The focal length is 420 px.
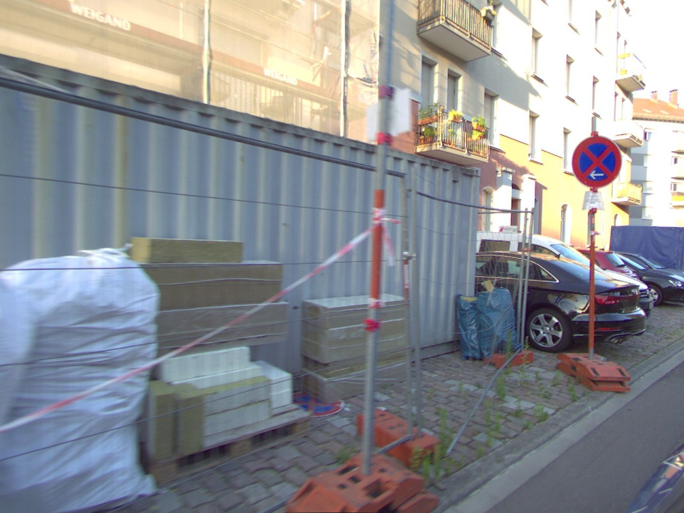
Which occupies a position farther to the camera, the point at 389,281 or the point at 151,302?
the point at 389,281

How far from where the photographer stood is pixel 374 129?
229 cm

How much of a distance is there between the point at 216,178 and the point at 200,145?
0.29 meters

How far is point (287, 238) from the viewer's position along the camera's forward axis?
13.4ft

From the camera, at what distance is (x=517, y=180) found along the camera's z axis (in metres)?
17.4

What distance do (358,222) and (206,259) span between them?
1.99 m

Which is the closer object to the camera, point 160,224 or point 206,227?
point 160,224

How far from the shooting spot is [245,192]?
12.1 feet

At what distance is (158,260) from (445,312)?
4046 millimetres

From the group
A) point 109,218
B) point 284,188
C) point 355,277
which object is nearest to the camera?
point 109,218

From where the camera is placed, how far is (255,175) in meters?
3.85

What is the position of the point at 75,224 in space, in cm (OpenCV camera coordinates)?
(-186, -22, 294)

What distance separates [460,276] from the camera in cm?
610

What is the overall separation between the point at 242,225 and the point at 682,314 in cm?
1117

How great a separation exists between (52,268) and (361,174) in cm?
316

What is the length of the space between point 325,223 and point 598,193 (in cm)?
2434

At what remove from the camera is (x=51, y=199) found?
9.20 feet

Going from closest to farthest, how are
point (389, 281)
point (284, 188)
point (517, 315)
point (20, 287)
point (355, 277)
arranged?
point (20, 287) < point (284, 188) < point (355, 277) < point (389, 281) < point (517, 315)

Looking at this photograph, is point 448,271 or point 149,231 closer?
point 149,231

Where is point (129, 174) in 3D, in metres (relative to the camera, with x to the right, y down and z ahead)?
(-1.56, -0.58, 3.10)

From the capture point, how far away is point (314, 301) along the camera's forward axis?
4.18 metres

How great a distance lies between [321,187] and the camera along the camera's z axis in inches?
171

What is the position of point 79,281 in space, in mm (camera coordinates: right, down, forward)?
(-1342, 123, 2157)
